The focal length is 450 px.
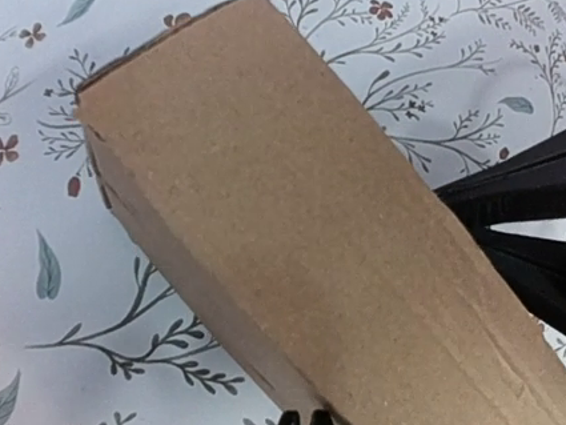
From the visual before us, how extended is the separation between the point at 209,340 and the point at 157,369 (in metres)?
0.02

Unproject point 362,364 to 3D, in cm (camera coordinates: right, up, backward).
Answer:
(1.5, -3.0, -8.4)

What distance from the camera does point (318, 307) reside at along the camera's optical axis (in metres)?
0.08

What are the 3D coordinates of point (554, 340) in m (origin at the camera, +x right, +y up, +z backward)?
(0.144, -0.070, -0.206)

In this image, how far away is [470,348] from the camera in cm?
9.1

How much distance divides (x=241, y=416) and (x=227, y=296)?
0.10m

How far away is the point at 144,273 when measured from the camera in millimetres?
169

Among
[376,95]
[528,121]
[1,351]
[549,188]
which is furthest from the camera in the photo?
[528,121]

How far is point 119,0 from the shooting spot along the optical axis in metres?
0.19

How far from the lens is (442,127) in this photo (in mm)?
212

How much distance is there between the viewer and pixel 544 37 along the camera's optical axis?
0.25 meters

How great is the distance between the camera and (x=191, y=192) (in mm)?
83

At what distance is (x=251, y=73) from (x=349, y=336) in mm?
56

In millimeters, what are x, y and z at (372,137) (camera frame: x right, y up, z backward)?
(19, 16, -96)

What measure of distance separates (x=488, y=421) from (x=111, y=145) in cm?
9.8

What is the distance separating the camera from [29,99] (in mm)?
170

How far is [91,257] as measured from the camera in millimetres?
166

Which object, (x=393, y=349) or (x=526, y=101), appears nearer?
(x=393, y=349)

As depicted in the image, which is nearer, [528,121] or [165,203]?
[165,203]

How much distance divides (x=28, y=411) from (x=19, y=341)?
28 millimetres

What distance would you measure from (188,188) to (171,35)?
3.5 cm

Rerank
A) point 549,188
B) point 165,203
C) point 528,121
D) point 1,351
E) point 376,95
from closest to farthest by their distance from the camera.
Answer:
1. point 165,203
2. point 549,188
3. point 1,351
4. point 376,95
5. point 528,121

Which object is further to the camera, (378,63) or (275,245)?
(378,63)
